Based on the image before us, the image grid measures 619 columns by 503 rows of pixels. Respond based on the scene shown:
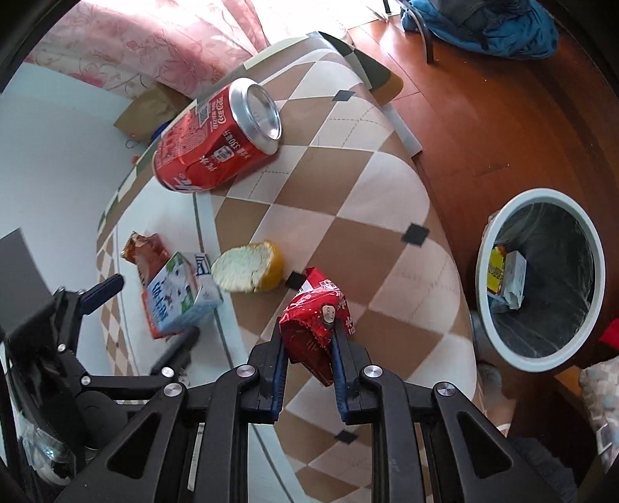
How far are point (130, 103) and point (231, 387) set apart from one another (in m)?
1.158

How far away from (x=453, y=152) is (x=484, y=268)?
405 millimetres

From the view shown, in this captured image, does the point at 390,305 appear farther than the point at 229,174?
No

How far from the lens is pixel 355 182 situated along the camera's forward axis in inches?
5.77

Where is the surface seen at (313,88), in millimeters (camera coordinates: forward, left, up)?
(168, -4, 136)

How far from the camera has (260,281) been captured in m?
0.149

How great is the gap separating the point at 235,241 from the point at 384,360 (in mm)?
137

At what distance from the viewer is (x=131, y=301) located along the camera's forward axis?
0.266 meters

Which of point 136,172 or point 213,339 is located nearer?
point 213,339

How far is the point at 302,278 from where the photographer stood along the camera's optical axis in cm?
15.5

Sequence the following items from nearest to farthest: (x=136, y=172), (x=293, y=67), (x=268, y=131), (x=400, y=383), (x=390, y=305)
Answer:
(x=400, y=383)
(x=390, y=305)
(x=268, y=131)
(x=293, y=67)
(x=136, y=172)

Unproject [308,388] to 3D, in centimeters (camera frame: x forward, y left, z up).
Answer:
(14.6, 0.0, -9.3)

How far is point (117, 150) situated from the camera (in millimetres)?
710

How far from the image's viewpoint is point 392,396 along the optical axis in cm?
6.2

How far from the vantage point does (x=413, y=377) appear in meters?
0.119

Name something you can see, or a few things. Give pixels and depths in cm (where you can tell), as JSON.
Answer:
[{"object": "red snack wrapper", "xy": [316, 314], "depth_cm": 10.1}, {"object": "white-rimmed trash bin", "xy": [505, 228]}]

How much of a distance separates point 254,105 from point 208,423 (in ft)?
0.563

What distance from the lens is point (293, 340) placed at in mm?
95
